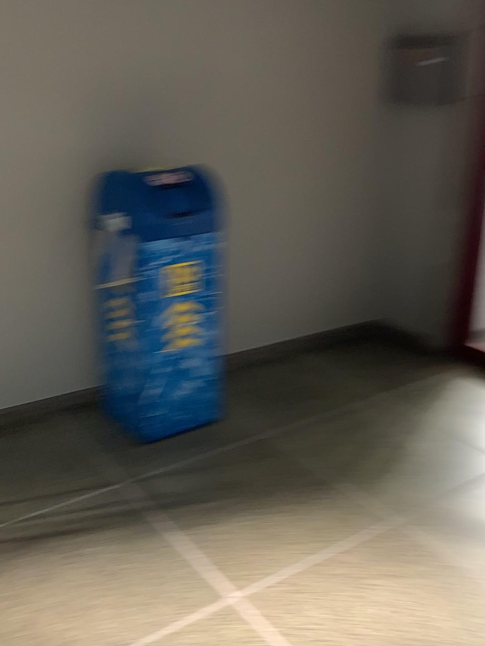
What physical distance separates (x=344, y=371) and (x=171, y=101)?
156cm

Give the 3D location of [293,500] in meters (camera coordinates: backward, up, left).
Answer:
(-2.57, -0.63, -0.18)

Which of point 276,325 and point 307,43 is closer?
point 307,43

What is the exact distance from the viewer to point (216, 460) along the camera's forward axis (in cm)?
282

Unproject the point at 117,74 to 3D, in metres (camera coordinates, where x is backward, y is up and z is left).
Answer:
(-2.93, 1.01, 0.51)

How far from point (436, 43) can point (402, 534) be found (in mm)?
2436

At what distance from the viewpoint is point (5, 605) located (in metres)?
2.05

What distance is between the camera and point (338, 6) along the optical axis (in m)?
3.44

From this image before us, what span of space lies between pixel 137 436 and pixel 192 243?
2.70 feet

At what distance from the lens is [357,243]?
13.0 ft

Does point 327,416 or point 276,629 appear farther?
point 327,416

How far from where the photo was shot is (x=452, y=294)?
380 cm

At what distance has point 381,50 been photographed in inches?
145

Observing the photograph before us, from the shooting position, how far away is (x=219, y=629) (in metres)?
1.98

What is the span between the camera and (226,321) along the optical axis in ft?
11.9

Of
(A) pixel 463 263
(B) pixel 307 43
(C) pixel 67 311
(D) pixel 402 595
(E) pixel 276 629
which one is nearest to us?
(E) pixel 276 629

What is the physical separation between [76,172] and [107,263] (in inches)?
15.9

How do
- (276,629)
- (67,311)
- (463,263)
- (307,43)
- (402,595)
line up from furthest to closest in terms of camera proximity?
1. (463,263)
2. (307,43)
3. (67,311)
4. (402,595)
5. (276,629)

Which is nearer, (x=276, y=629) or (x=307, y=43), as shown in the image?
(x=276, y=629)

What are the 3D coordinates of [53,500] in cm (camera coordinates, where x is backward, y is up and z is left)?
(-254, -62, 66)

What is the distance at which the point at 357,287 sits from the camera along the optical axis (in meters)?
4.07

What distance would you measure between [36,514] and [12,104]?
1512 mm

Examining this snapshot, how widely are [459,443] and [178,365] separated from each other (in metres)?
1.20
